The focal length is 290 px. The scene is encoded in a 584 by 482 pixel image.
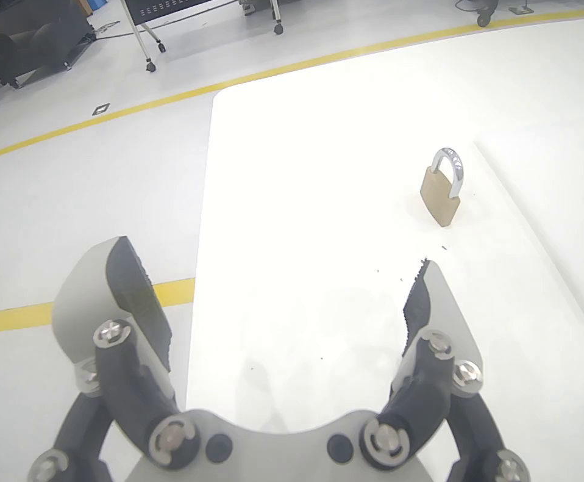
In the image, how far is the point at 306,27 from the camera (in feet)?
7.268

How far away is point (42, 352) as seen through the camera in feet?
3.342

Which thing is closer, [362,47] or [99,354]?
[99,354]

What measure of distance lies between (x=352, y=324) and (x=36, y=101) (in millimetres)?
3473

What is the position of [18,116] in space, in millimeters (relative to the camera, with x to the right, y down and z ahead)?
(-2373, -1086, 2359)

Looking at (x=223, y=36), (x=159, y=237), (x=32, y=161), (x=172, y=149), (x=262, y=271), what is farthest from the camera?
(x=223, y=36)

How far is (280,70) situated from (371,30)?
2.346ft

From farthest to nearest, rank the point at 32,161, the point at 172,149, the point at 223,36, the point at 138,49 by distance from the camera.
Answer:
the point at 138,49 → the point at 223,36 → the point at 32,161 → the point at 172,149

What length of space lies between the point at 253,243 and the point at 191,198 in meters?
1.142

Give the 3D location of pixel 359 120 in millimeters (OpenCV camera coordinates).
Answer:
(81, -143, 351)

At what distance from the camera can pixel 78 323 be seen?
85 millimetres

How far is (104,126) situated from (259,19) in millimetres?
1628

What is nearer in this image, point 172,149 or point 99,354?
point 99,354

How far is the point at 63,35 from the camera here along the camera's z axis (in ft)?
9.138

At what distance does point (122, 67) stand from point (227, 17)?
106.8 cm

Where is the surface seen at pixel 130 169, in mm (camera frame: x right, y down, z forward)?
(-877, -390, 1556)

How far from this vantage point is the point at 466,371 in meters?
0.081

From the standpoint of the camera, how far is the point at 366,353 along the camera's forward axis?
0.208 meters

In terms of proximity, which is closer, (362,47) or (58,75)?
(362,47)

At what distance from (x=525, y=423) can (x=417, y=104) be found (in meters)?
0.328

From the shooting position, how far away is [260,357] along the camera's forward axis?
0.219m

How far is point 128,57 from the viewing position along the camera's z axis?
259.8cm

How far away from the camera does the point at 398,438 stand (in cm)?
6.0
